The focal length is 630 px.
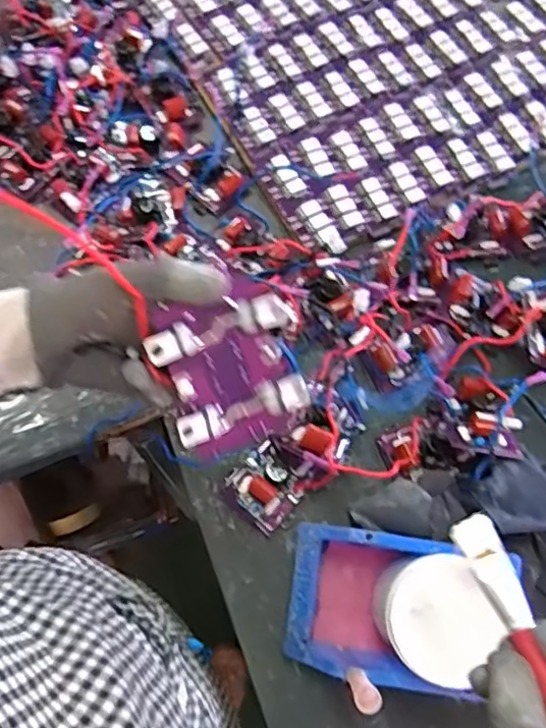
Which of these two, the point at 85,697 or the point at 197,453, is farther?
the point at 197,453

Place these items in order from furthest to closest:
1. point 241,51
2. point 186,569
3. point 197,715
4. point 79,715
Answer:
point 186,569
point 241,51
point 197,715
point 79,715

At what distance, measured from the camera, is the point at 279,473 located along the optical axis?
1.987 feet

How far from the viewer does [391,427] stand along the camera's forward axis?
659mm

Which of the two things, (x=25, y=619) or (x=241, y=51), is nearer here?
(x=25, y=619)

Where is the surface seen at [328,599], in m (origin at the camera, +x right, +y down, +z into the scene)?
(0.050, 0.218, 0.587)

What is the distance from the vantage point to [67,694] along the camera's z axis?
0.282m

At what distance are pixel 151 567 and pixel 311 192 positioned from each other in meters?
0.699

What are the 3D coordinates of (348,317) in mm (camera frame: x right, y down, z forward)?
(80, -50, 682)

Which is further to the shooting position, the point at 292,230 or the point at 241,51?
the point at 241,51

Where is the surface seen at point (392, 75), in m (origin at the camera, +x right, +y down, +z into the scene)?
(0.154, -0.375, 0.832)

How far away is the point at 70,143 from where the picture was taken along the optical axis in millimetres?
787

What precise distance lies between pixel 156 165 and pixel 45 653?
0.614 meters

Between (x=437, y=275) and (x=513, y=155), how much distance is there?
0.202 metres

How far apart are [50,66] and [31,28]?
0.385ft

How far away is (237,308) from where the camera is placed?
364 mm

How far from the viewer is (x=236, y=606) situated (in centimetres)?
59.5

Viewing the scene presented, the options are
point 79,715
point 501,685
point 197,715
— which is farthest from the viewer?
point 197,715

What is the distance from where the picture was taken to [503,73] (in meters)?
0.838

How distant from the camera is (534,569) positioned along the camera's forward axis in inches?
22.82

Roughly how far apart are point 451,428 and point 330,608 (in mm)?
208

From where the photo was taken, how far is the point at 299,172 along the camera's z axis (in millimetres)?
766

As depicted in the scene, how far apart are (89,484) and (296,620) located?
0.661m
